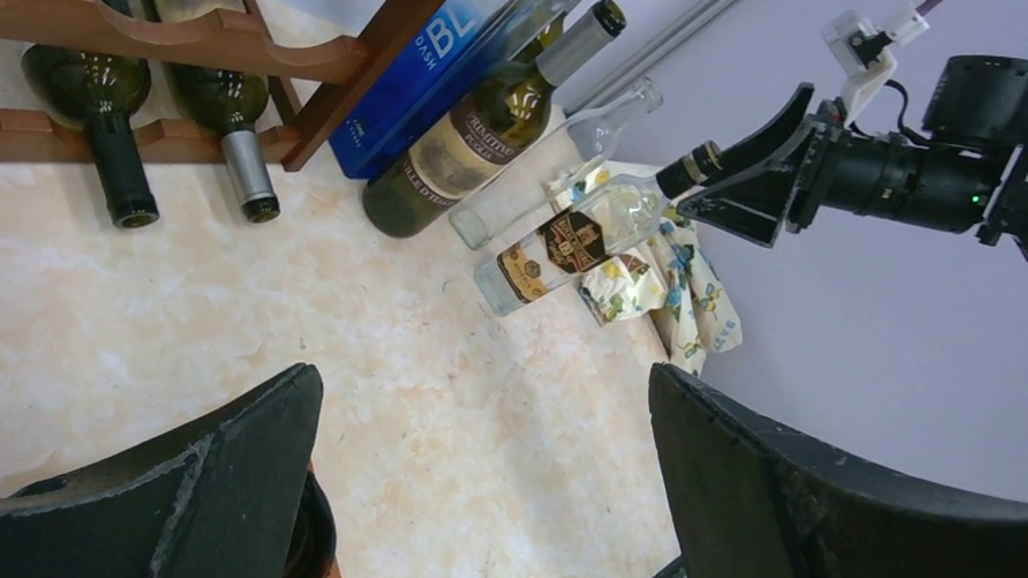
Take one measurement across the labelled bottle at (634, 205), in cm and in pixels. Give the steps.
Real size ≈ 28.0 cm
Opposite edges: (482, 294), (720, 155)
Apparent size = √((720 - 482)² + (294 - 155)²) = 276 px
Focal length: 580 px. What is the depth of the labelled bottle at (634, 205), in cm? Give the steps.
Depth = focal length × real size / apparent size = 580 × 28.0 / 276 = 58.8 cm
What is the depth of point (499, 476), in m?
0.555
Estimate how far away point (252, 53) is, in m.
0.379
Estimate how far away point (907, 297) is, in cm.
75.0
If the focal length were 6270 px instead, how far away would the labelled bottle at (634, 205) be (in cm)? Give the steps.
Depth = focal length × real size / apparent size = 6270 × 28.0 / 276 = 636.1 cm
